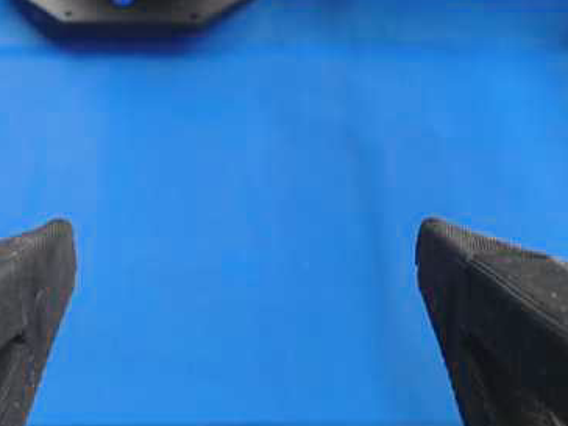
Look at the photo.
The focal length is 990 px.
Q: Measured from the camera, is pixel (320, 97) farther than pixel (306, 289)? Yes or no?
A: Yes.
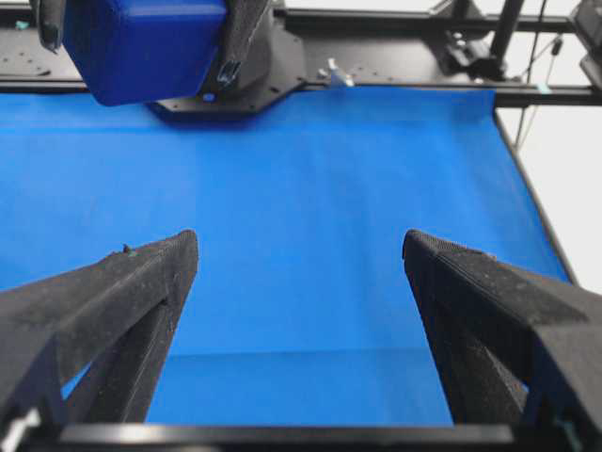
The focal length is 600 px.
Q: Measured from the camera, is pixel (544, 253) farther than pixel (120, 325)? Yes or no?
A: Yes.
